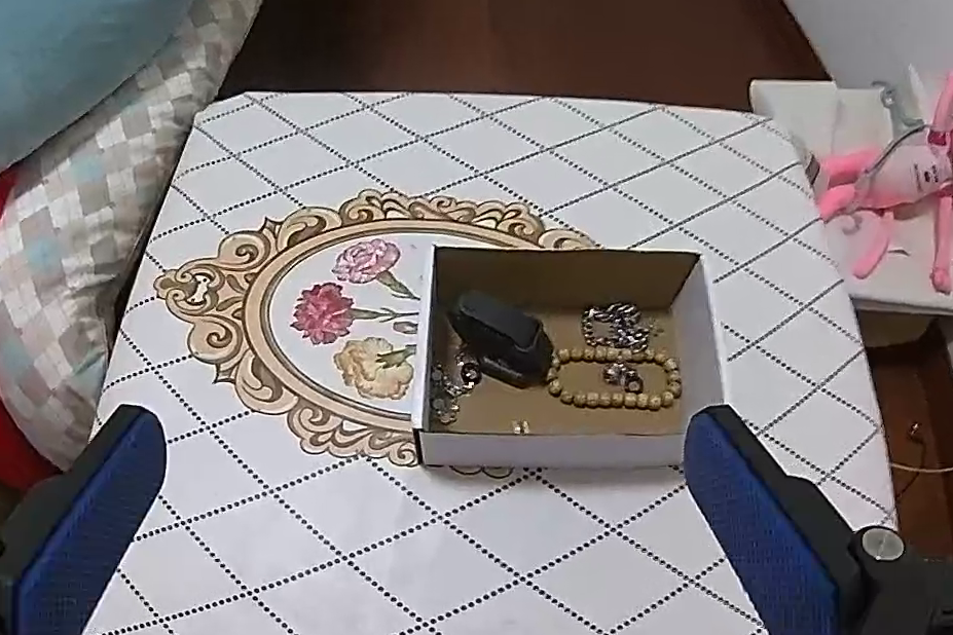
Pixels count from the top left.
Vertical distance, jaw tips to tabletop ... 25.9 centimetres
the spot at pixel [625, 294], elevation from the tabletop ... 2.2 centimetres
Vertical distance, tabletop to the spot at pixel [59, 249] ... 1.8 centimetres
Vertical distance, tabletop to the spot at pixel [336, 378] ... 0.0 centimetres
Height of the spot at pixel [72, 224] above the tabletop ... 1.8 centimetres
